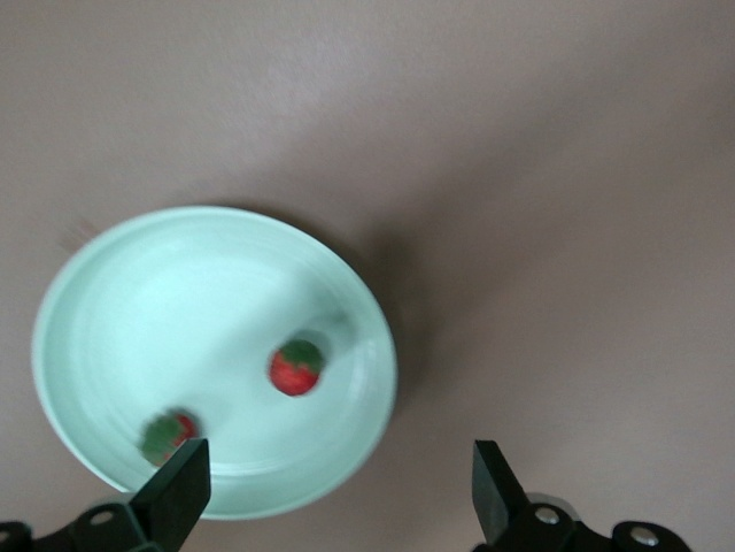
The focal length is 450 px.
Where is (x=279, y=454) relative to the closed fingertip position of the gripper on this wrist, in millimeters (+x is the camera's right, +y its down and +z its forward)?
(-50, 52, 127)

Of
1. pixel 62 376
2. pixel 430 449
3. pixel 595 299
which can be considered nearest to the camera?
pixel 62 376

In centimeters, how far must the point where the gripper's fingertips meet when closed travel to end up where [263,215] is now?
12.3

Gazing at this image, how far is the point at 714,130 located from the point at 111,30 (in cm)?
33.0

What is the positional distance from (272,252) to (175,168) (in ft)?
0.225

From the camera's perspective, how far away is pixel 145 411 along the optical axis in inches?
10.80

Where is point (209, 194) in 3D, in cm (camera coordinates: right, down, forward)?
(-8.9, -4.7, 24.5)

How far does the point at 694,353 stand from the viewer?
0.983 ft

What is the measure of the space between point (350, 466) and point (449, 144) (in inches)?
8.08

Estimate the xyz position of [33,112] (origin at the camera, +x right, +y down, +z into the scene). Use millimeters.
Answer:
(-172, -86, 226)

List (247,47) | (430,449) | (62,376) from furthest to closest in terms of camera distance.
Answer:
(430,449), (62,376), (247,47)

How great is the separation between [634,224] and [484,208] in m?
0.095

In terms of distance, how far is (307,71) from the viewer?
0.230m

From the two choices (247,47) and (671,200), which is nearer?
(247,47)

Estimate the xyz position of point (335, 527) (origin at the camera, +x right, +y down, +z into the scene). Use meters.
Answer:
(-0.026, 0.179, 0.322)

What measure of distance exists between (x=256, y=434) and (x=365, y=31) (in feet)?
0.803

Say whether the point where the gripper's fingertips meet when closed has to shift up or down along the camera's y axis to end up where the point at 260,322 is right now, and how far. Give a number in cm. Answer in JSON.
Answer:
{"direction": "up", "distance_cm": 3.7}

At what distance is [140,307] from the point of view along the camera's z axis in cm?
25.6

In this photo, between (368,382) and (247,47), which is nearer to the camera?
(247,47)

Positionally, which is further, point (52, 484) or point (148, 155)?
point (52, 484)

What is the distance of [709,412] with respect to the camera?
12.42 inches

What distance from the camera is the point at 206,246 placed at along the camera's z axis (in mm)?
247

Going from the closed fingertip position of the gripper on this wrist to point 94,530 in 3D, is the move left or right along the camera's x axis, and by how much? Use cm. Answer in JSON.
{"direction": "left", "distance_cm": 5.1}

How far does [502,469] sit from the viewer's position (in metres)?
0.127

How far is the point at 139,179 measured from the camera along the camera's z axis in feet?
0.786

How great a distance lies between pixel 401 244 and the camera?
26.2cm

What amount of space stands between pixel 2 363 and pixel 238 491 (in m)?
0.162
